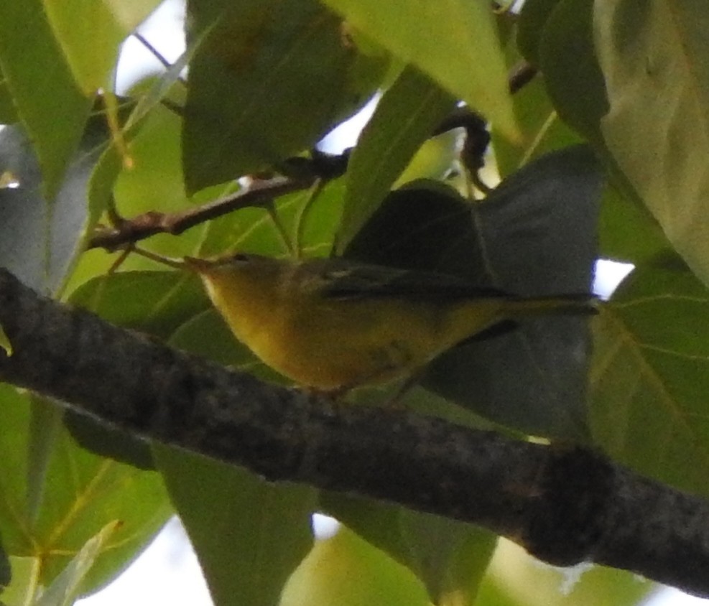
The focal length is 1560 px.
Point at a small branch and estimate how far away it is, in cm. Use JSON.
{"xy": [292, 182], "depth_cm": 47.4}
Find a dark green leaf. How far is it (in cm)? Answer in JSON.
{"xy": [513, 262], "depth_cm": 43.1}
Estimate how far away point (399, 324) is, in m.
0.56
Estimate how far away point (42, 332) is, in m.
0.37
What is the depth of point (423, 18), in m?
0.28
